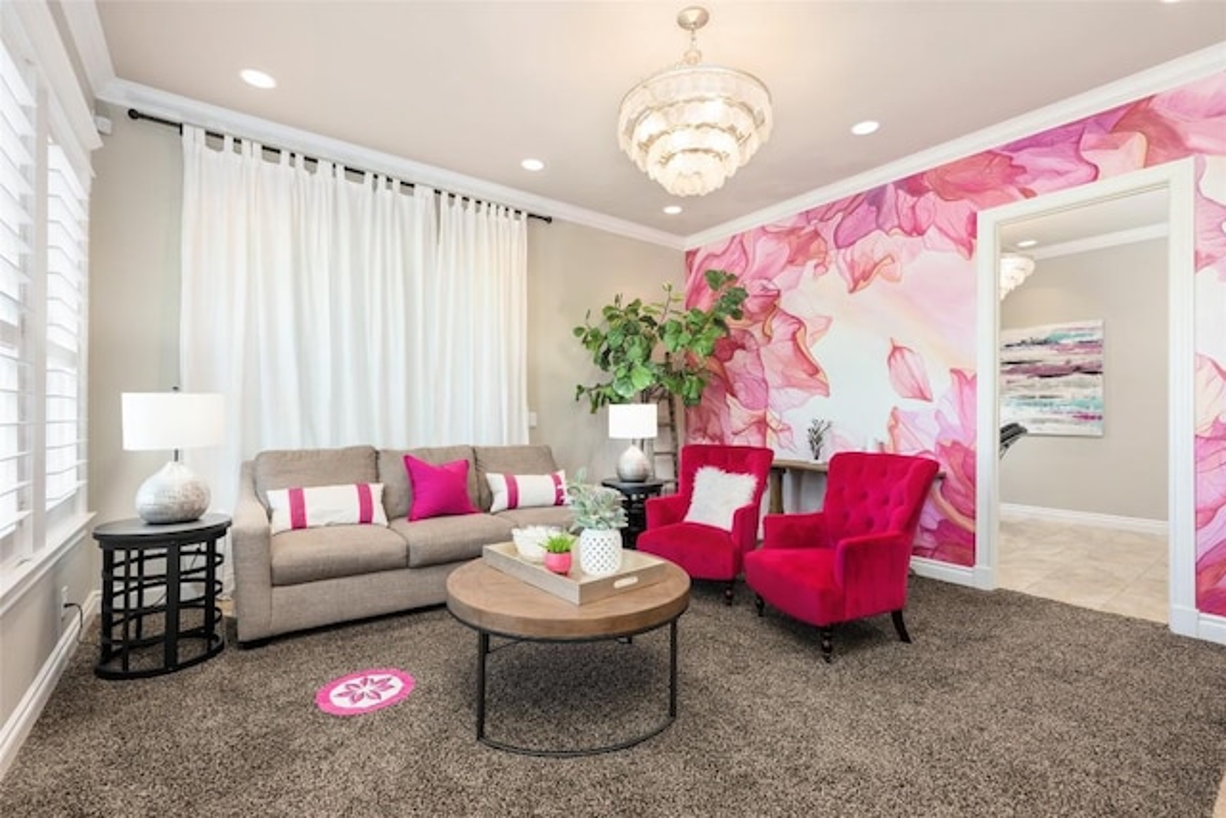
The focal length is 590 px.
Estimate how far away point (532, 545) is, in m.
2.441
